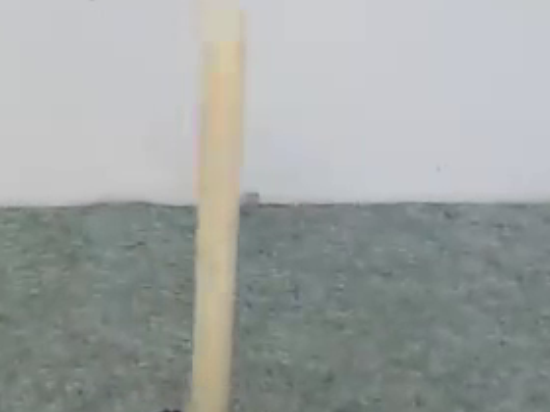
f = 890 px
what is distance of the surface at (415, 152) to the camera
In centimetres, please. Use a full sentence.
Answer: From the lens, the surface at (415, 152) is about 56.5 centimetres away.
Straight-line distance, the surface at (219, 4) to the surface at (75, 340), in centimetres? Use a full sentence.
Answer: A string stretched from the surface at (219, 4) to the surface at (75, 340) would measure 18.8 centimetres.
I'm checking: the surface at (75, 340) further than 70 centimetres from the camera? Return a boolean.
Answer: False
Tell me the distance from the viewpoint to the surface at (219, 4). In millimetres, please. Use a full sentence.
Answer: In this image, the depth of the surface at (219, 4) is roughly 468 millimetres.
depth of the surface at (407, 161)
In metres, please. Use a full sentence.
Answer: In this image, the depth of the surface at (407, 161) is roughly 0.569 metres.
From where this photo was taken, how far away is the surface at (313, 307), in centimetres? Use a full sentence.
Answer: The surface at (313, 307) is at a depth of 43.7 centimetres.
